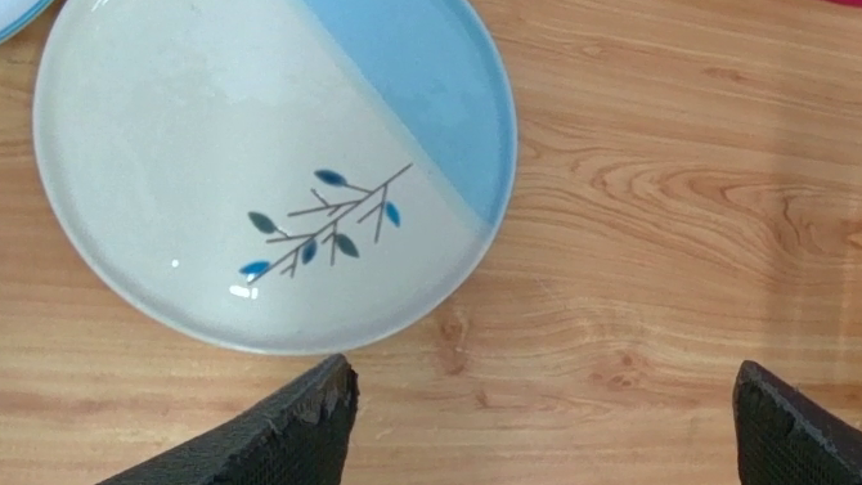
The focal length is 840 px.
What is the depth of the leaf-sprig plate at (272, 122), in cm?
36.4
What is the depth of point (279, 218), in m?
0.376
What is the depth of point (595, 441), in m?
0.419
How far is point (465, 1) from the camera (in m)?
0.408
